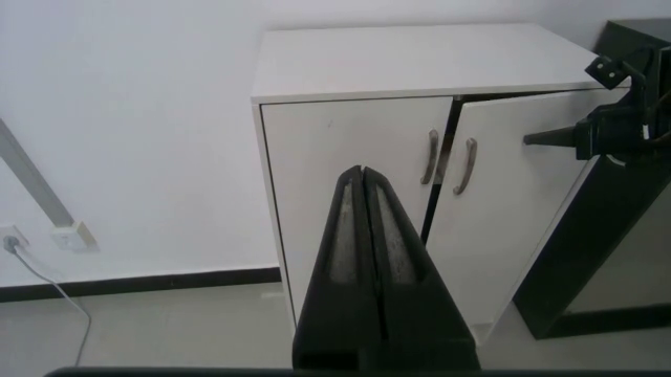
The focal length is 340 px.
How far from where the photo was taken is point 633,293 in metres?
0.739

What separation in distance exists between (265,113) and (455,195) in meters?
0.287

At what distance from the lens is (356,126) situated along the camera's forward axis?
0.399 metres

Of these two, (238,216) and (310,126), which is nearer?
(310,126)

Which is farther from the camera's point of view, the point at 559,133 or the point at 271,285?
the point at 271,285

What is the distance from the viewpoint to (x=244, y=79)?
1.962ft

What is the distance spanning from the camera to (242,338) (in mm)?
864

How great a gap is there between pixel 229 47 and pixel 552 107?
47.7 centimetres

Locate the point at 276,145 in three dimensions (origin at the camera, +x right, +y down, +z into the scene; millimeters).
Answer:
(-66, -54, 401)

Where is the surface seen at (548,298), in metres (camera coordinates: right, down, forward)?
(0.481, 0.240, 0.770)

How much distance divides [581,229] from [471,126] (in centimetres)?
40.9

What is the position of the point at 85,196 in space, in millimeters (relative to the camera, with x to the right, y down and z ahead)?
(-525, 9, 729)

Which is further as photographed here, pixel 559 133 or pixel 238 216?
pixel 238 216

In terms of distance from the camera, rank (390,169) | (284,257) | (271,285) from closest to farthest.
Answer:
1. (390,169)
2. (284,257)
3. (271,285)

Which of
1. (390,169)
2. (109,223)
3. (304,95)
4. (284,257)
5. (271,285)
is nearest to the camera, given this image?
(304,95)

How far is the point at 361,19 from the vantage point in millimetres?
564

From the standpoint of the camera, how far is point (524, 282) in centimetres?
87.4

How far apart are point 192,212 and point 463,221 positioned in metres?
0.580

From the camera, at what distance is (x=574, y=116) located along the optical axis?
0.423m

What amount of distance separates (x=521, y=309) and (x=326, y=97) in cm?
82.4

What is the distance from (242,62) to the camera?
0.580m

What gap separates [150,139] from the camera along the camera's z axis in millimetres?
659

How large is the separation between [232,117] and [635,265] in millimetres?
802
